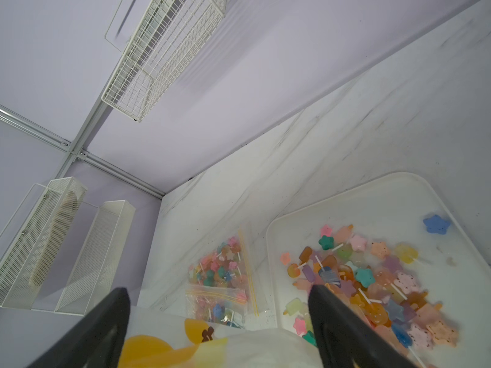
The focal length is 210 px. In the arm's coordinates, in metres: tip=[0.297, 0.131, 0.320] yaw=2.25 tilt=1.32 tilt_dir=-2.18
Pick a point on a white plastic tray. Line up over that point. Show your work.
White plastic tray: at (386, 207)
Spot straight below the gripper: (396, 350)
Gap right in the image ≈ 0.067 m (measured parallel to the ground, though from here the point appears left of the landing spot)
Gap up in the image ≈ 0.161 m
Image right, in the arm's axes = (cos(yaw), sin(yaw)) = (cos(2.25), sin(2.25)) = (-0.628, 0.778)
Image up, in the arm's axes = (-sin(yaw), cos(yaw)) = (-0.778, -0.628)
Move = gap right * image right + gap up * image up = 0.067 * (-0.628, 0.778) + 0.161 * (-0.778, -0.628) = (-0.167, -0.049) m
Target = tip + move = (0.297, 0.131) + (-0.167, -0.049) = (0.130, 0.082) m
Length of the move = sqrt((-0.167)^2 + (-0.049)^2) = 0.174 m
Lined up before the move (within 0.02 m)? 0.174 >= 0.02, so no
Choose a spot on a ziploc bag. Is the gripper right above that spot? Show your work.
Ziploc bag: at (214, 304)
Spot straight below the gripper: (396, 350)
Gap right in the image ≈ -0.301 m
Gap up in the image ≈ 0.089 m
Image right, in the arm's axes = (cos(yaw), sin(yaw)) = (cos(2.25), sin(2.25)) = (-0.628, 0.778)
Image up, in the arm's axes = (-sin(yaw), cos(yaw)) = (-0.778, -0.628)
Move = gap right * image right + gap up * image up = -0.301 * (-0.628, 0.778) + 0.089 * (-0.778, -0.628) = (0.120, -0.290) m
Target = tip + move = (0.297, 0.131) + (0.120, -0.290) = (0.417, -0.159) m
Length of the move = sqrt(0.120^2 + (-0.290)^2) = 0.314 m
Lined up (within 0.02 m)? 0.314 >= 0.02, so no
